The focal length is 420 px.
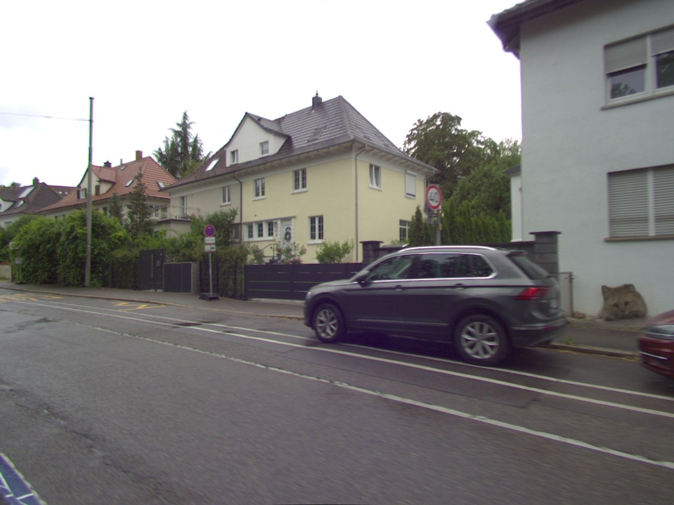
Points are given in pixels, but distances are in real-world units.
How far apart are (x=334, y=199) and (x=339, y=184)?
2.78 feet

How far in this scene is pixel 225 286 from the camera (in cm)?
1569

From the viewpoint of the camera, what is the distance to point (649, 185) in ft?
30.9

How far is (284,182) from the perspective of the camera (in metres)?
25.4

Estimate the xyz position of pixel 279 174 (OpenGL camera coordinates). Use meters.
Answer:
(-3.54, 4.66, -25.72)

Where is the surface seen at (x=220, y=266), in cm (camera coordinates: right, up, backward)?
(-448, -52, -1602)

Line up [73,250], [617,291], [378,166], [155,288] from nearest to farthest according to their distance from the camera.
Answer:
[617,291]
[155,288]
[73,250]
[378,166]

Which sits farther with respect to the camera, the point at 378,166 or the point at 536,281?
the point at 378,166

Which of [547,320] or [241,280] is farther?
[241,280]

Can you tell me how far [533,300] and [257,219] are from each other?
22.9 meters

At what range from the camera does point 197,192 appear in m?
31.4

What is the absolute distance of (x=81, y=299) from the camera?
1736cm

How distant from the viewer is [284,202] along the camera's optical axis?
25397 mm

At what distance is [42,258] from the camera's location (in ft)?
77.2

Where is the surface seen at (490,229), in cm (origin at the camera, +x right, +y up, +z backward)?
(666, 98, -1842)

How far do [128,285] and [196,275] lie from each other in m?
5.16

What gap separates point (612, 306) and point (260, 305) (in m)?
9.63

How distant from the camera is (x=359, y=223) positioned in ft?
74.2

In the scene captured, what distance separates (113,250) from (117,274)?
267cm

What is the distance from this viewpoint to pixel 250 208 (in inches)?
1079

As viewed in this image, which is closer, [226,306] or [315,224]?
[226,306]

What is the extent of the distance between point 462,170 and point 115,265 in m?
50.9

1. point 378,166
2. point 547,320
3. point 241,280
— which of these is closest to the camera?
point 547,320
